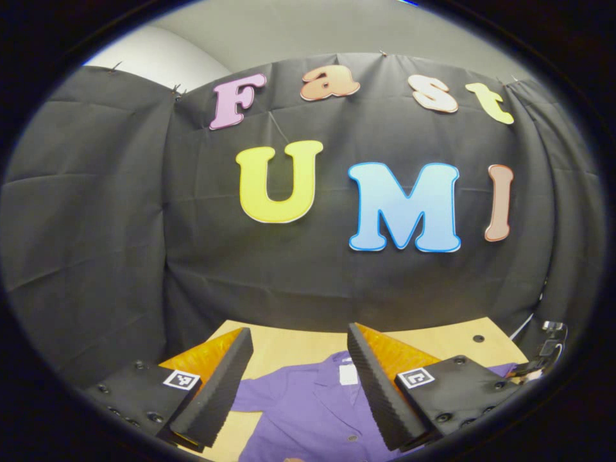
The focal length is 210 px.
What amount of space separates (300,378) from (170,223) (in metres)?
0.968

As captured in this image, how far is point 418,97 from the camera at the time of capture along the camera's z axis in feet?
1.925

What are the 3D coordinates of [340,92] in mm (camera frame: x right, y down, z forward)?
(142, -660, 670)

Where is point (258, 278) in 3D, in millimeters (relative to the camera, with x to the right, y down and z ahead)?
(-196, 214, 773)

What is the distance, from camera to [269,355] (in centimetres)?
57.2

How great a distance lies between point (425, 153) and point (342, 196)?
37.3 centimetres

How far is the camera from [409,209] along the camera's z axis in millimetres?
635

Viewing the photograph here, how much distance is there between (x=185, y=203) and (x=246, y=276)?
0.499 m

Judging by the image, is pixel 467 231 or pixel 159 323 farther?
pixel 159 323

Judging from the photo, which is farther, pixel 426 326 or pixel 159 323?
pixel 159 323

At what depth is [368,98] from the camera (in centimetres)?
63.6

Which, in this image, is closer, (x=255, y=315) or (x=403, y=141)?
(x=403, y=141)

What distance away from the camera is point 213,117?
2.651 feet

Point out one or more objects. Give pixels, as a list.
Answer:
- purple garment (308, 410)

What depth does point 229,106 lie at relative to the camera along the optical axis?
790mm

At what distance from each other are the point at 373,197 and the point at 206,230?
2.300 ft

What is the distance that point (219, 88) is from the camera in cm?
78.2

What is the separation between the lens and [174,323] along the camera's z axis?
0.920 metres
